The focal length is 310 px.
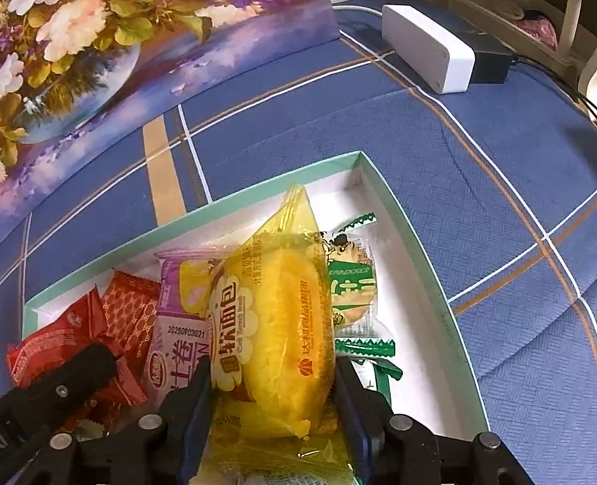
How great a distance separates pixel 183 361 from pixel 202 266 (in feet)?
0.169

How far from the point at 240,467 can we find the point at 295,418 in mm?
42

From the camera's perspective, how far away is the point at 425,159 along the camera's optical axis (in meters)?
0.205

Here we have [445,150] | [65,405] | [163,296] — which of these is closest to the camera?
[65,405]

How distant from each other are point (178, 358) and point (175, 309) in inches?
0.99

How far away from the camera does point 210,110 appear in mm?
275

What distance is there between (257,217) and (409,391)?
0.140 m

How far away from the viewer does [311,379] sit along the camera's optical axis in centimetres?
9.1

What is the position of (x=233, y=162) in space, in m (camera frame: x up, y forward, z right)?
(0.064, 0.236, -0.050)

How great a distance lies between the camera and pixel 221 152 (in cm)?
24.4

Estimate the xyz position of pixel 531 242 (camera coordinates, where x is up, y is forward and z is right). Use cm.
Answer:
(0.6, 16.5, 15.7)

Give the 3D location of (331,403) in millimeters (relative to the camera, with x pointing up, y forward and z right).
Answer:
(-54, 95, 12)

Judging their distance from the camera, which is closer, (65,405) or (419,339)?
(65,405)

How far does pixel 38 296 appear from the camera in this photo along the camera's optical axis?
0.185 metres

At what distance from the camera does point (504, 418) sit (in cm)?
12.4

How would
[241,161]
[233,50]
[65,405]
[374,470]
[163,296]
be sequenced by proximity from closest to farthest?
[374,470] < [65,405] < [163,296] < [241,161] < [233,50]

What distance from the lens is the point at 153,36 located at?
22.9cm

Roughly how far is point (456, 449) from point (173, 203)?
0.779 feet

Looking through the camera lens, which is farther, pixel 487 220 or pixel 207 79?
pixel 207 79

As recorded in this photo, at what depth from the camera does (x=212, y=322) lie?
0.348ft

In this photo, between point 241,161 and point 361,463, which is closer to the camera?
point 361,463

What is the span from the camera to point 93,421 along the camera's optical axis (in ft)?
0.388

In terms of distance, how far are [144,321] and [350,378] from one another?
0.138m
